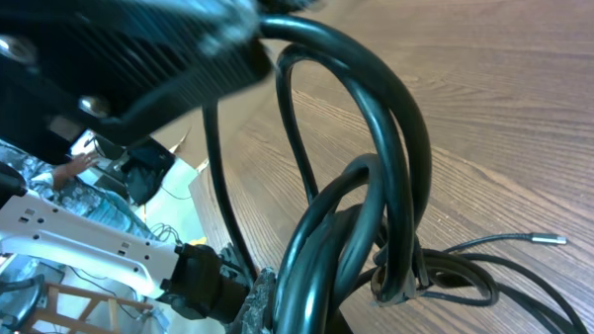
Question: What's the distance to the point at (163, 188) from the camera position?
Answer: Approximately 2957 millimeters.

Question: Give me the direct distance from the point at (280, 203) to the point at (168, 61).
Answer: 582 millimeters

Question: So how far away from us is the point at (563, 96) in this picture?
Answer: Depth: 415 millimeters.

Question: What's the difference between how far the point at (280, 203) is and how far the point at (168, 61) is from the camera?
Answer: The gap is 574 millimeters.

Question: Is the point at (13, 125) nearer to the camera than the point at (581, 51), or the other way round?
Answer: I'd say the point at (13, 125).

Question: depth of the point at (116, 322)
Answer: Maybe 1708 millimeters.

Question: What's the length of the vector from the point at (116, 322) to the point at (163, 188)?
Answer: Somewhere around 1426 millimeters.

